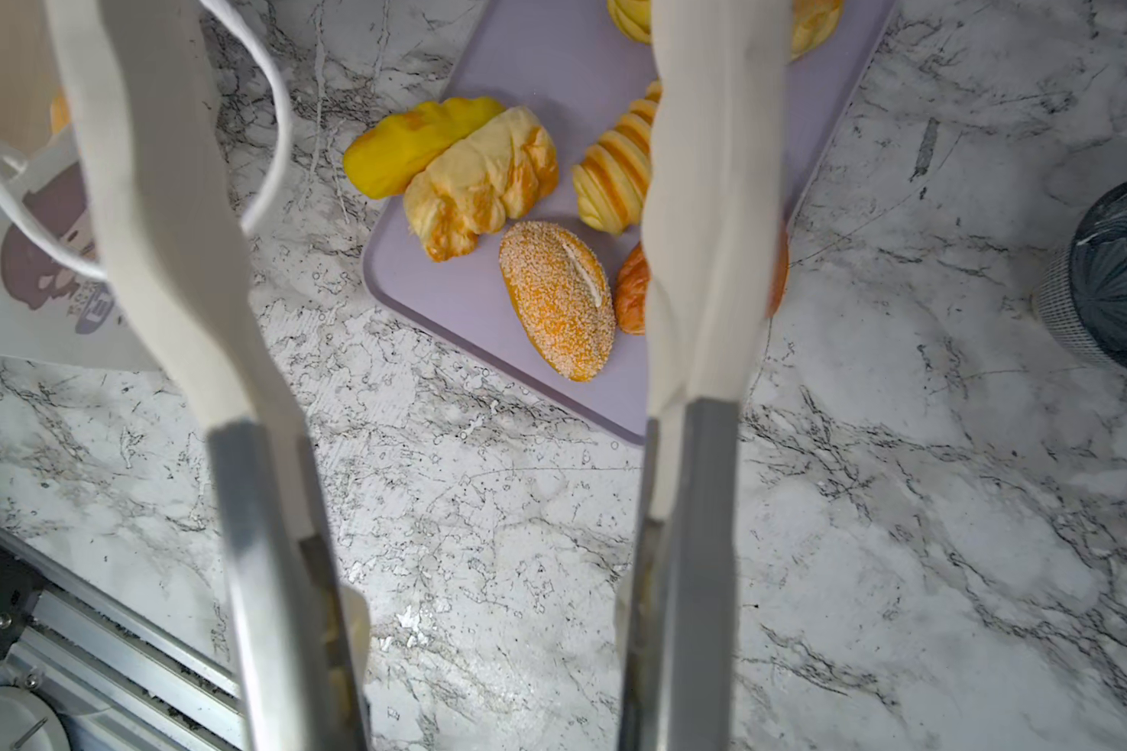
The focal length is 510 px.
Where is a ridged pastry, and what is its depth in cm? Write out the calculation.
Location: (484, 183)
Endpoints: (413, 231), (550, 138)
Span in pixels = √((550 - 413)² + (231 - 138)²) = 166 px
True span ≈ 10.6 cm
Distance from the camera = focal length · true span / span in pixels = 510 · 10.6 / 166 = 32.6 cm
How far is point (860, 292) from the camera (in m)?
0.368
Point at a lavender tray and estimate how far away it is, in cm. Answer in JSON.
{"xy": [545, 56], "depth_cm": 39.2}
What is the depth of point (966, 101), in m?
0.369
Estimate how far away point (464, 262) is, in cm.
38.8
